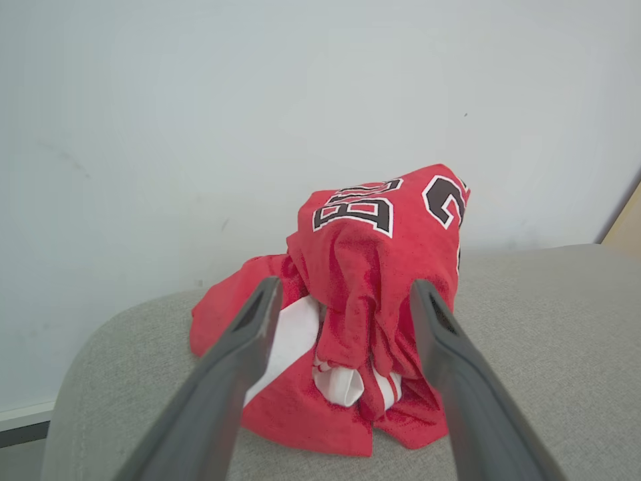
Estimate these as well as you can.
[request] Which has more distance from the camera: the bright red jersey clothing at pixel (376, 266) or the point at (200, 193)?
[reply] point at (200, 193)
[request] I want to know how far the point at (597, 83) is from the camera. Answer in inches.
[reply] 22.0
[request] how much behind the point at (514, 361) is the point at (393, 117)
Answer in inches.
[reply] 8.0
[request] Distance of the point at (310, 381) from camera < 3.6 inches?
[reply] no
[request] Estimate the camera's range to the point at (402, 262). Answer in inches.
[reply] 5.1
